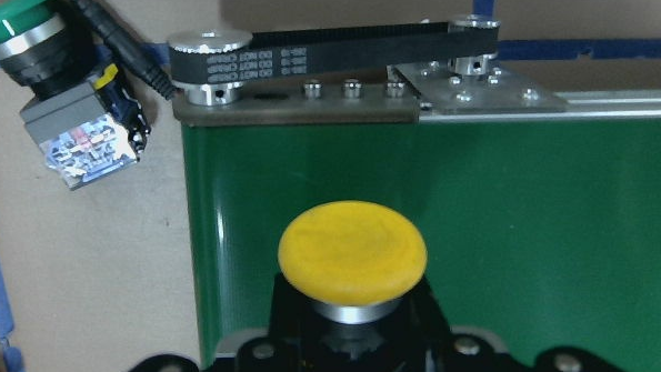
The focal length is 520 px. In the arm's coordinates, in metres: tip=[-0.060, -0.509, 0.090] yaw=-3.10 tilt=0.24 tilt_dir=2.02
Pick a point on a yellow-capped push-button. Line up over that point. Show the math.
Yellow-capped push-button: at (348, 253)
Spot straight below the gripper: (314, 169)
Gap right in the picture ≈ -0.002 m
Gap up in the picture ≈ 0.028 m (measured in the arm's xy plane; from this camera angle, the point appears below the landing spot)
Picture right, in the arm's axes = (cos(yaw), sin(yaw)) = (cos(-3.10), sin(-3.10)) = (-0.999, -0.042)
Picture up, in the arm's axes = (-sin(yaw), cos(yaw)) = (0.042, -0.999)
Move = gap right * picture right + gap up * picture up = -0.002 * (-0.999, -0.042) + 0.028 * (0.042, -0.999) = (0.003, -0.028) m
Goal = tip + move = (-0.060, -0.509) + (0.003, -0.028) = (-0.057, -0.537) m
Length of the move = sqrt(0.003^2 + (-0.028)^2) = 0.028 m
Lined up to begin with (within 0.02 m)? 0.028 >= 0.02, so no
